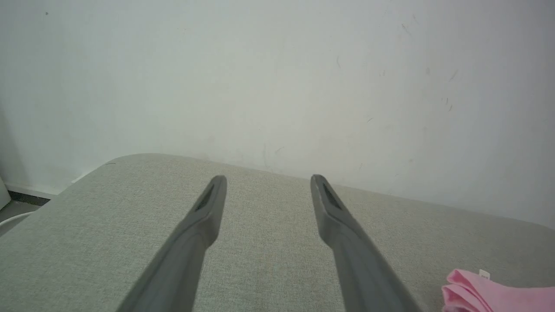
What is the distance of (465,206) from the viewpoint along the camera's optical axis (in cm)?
62.7

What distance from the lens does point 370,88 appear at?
480 mm

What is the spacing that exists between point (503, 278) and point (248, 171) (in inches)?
16.19

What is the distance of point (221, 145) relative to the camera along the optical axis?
562 mm

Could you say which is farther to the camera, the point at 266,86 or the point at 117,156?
the point at 117,156

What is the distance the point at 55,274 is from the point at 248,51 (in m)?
0.448

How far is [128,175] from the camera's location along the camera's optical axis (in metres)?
0.345

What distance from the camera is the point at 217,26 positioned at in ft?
1.430

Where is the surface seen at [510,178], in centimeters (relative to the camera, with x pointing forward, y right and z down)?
(57.8, 67.4, 7.9)

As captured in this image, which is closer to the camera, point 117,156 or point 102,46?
point 102,46

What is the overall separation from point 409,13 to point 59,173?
39.75 inches

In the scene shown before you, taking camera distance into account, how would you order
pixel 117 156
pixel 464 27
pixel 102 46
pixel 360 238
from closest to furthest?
pixel 360 238 → pixel 464 27 → pixel 102 46 → pixel 117 156

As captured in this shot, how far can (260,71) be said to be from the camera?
0.474 metres

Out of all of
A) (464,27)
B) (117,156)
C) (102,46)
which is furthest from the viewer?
(117,156)

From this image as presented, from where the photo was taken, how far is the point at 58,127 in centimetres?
55.4

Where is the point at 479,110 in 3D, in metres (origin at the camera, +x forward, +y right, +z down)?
(0.492, 0.489, -0.097)

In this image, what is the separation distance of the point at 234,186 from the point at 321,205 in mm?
284

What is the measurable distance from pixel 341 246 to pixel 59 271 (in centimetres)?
26.9

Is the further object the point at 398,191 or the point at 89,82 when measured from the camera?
the point at 398,191

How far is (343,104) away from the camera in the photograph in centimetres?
49.9

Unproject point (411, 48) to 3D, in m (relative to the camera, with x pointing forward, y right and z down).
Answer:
(0.440, 0.285, -0.215)

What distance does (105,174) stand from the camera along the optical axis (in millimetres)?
346

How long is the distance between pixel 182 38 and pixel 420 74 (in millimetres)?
522
